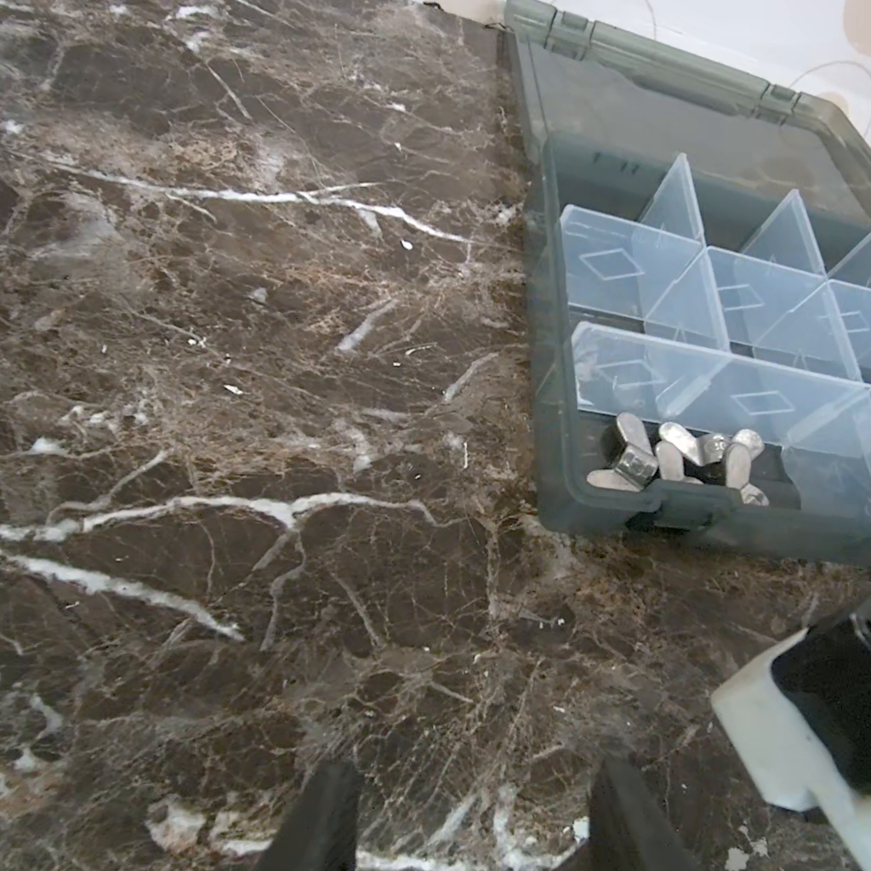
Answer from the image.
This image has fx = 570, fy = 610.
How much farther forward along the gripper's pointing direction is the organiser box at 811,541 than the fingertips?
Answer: 15.2 cm
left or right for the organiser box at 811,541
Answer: right
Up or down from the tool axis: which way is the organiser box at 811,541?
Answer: down
